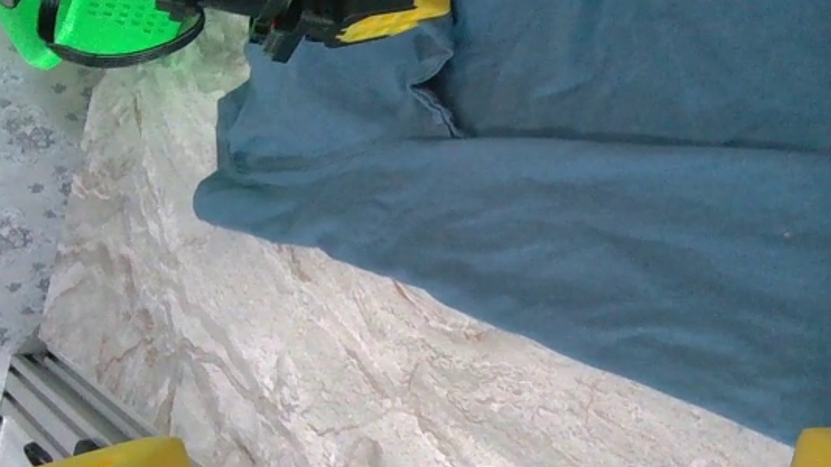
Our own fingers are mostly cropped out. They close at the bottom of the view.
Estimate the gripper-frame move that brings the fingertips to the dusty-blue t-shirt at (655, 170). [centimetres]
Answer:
Shift 8.0 cm right, 2.4 cm down and 20.2 cm forward.
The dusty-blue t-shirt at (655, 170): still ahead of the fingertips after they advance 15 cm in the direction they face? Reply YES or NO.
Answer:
YES
